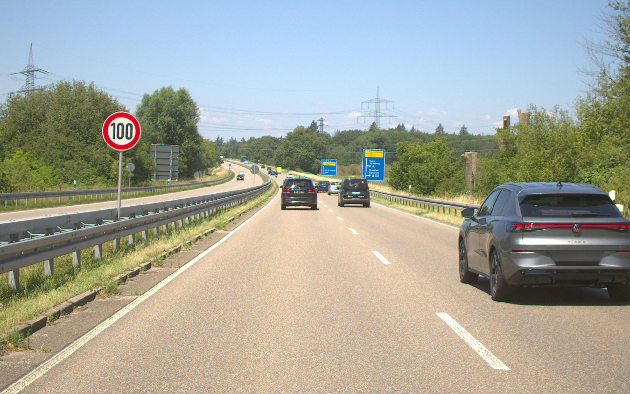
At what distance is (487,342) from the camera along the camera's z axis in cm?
1067

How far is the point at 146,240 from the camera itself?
2459 cm

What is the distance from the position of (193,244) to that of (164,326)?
1331 cm

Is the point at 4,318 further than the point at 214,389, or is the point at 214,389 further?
the point at 4,318

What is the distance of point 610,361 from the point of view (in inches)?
378

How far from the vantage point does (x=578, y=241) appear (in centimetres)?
1276

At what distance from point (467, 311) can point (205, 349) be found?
418 centimetres

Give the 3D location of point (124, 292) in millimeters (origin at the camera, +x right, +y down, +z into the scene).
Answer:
(-2491, 1310, 14862)

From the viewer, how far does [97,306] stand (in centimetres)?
1349

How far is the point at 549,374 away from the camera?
8.90 metres

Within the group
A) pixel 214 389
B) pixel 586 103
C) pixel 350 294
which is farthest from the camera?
pixel 586 103

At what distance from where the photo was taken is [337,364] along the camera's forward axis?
9364mm

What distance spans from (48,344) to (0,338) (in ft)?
1.75

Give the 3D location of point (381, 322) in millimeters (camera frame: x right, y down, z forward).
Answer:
(746, 1398, 12212)

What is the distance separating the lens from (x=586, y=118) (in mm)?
46950

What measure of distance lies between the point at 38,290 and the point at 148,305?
141cm

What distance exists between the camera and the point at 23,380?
28.4 ft

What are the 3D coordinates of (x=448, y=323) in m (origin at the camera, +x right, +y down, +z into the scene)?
(1.45, 1.40, 12.07)

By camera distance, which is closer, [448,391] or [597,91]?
[448,391]

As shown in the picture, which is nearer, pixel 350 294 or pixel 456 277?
pixel 350 294

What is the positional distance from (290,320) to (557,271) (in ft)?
10.2

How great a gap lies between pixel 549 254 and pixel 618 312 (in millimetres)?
1217

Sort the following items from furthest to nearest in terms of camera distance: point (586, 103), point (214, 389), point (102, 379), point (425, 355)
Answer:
point (586, 103) > point (425, 355) > point (102, 379) > point (214, 389)
